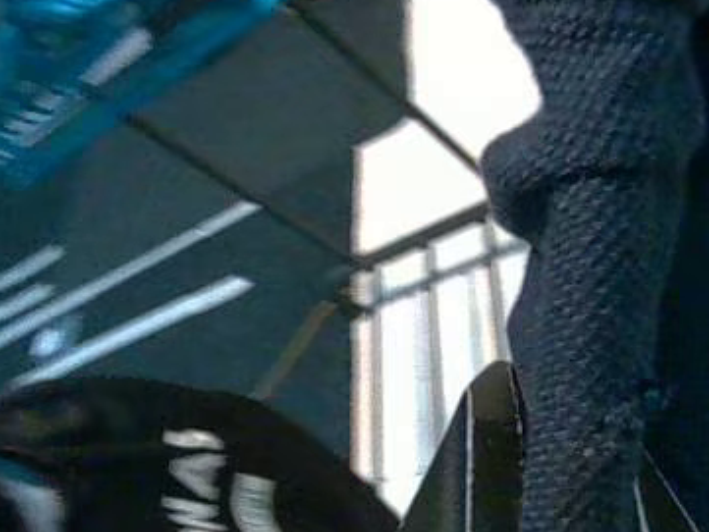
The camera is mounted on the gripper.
the knit fabric @ (599, 266) observed depth ... 0.065 m
Distance (the knit fabric @ (599, 266), the spot at (643, 2)) ... 0.025 m
sensor-to-spot at (643, 2) distance ... 0.070 m
est. distance the spot at (584, 236) to the spot at (507, 411) ... 0.026 m
measured depth of the spot at (584, 236) ... 0.066 m
the spot at (605, 67) camera distance ... 0.069 m
